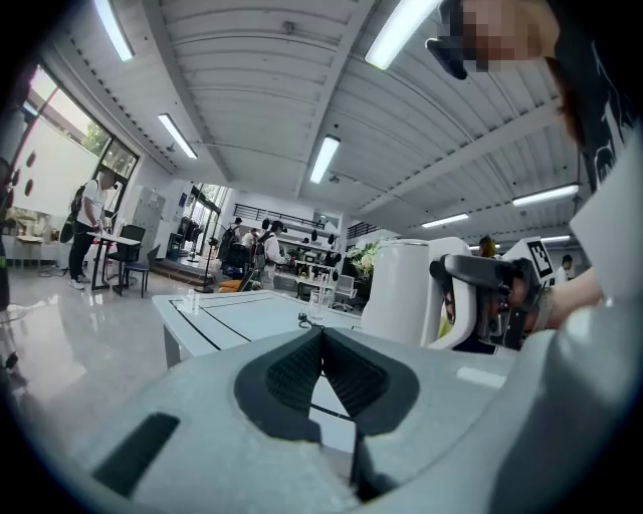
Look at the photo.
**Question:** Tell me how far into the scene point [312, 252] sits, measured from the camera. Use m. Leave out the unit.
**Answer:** 3.73

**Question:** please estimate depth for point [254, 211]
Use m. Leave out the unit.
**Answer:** 4.85

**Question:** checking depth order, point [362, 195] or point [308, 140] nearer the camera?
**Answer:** point [308, 140]

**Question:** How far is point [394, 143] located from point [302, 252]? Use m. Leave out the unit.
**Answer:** 2.85

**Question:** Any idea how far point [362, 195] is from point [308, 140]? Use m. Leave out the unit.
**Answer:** 2.08

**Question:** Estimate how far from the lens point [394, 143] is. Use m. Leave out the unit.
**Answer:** 1.81

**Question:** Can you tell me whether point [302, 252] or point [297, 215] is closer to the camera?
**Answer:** point [302, 252]

